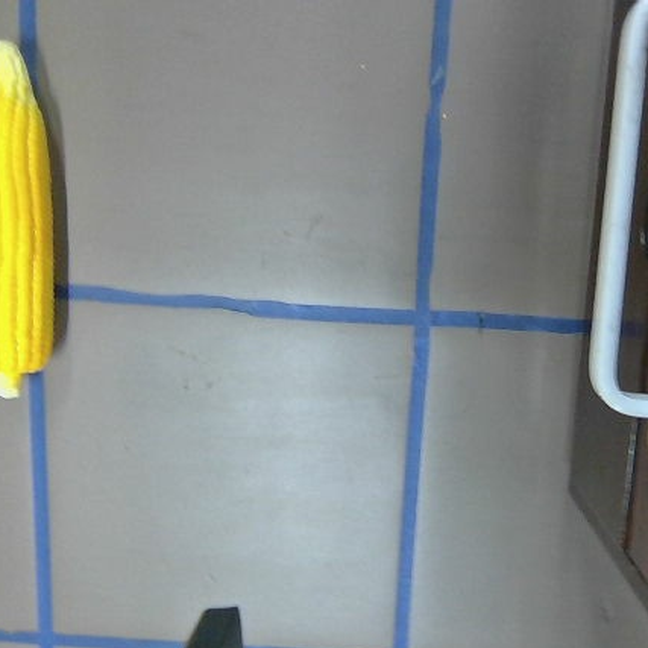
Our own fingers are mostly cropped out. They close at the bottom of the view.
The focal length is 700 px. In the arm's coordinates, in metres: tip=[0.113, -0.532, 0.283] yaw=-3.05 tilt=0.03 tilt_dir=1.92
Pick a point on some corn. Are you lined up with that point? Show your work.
Corn: pixel (3, 226)
Where the gripper would land: (416, 391)
Offset right in the picture ≈ -0.230 m
Offset up in the picture ≈ 0.107 m
Picture right, in the arm's axes = (cos(yaw), sin(yaw)) = (cos(-3.05), sin(-3.05)) = (-0.996, -0.091)
Picture up, in the arm's axes = (-sin(yaw), cos(yaw)) = (0.091, -0.996)
Move = offset right × picture right + offset up × picture up = -0.230 × (-0.996, -0.091) + 0.107 × (0.091, -0.996) = (0.239, -0.086) m
Goal = tip + move = (0.113, -0.532) + (0.239, -0.086) = (0.352, -0.618) m
Distance to move = √(0.239² + (-0.086)²) = 0.254 m
Lined up (within 0.02 m)? 0.254 ≥ 0.02, so no
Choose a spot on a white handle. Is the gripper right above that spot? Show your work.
White handle: pixel (630, 67)
Where the gripper would land: (416, 391)
Offset right in the picture ≈ 0.079 m
Offset up in the picture ≈ 0.152 m
Picture right, in the arm's axes = (cos(yaw), sin(yaw)) = (cos(-3.05), sin(-3.05)) = (-0.996, -0.091)
Picture up, in the arm's axes = (-sin(yaw), cos(yaw)) = (0.091, -0.996)
Move = offset right × picture right + offset up × picture up = 0.079 × (-0.996, -0.091) + 0.152 × (0.091, -0.996) = (-0.065, -0.159) m
Goal = tip + move = (0.113, -0.532) + (-0.065, -0.159) = (0.048, -0.691) m
Distance to move = √((-0.065)² + (-0.159)²) = 0.172 m
Lined up (within 0.02 m)? 0.172 ≥ 0.02, so no
